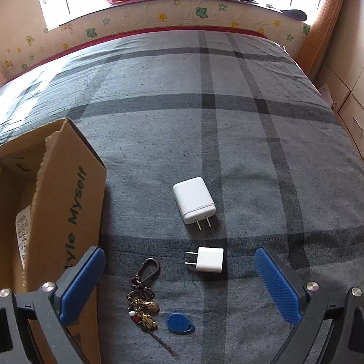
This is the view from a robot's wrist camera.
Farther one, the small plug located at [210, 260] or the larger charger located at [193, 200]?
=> larger charger
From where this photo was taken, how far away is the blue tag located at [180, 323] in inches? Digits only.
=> 6.5
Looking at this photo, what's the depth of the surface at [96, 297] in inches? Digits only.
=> 7.0
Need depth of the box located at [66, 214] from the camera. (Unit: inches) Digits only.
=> 5.9
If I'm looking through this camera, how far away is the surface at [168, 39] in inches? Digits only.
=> 21.3
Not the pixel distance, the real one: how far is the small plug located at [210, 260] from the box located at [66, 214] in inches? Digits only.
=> 6.3
